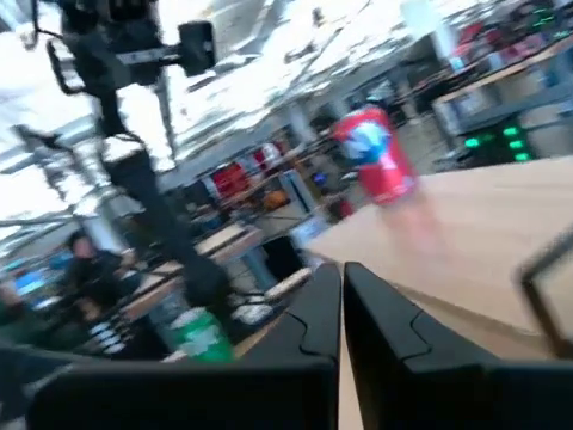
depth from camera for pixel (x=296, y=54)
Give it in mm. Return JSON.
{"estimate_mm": 4743}
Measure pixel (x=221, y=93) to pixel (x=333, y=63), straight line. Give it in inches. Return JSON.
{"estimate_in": 56.5}
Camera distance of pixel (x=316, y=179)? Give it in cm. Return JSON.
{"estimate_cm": 502.8}
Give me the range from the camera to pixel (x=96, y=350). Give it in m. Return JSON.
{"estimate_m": 1.996}
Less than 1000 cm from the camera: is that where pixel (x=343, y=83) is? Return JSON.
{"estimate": true}
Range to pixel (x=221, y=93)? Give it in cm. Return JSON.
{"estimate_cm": 479.4}
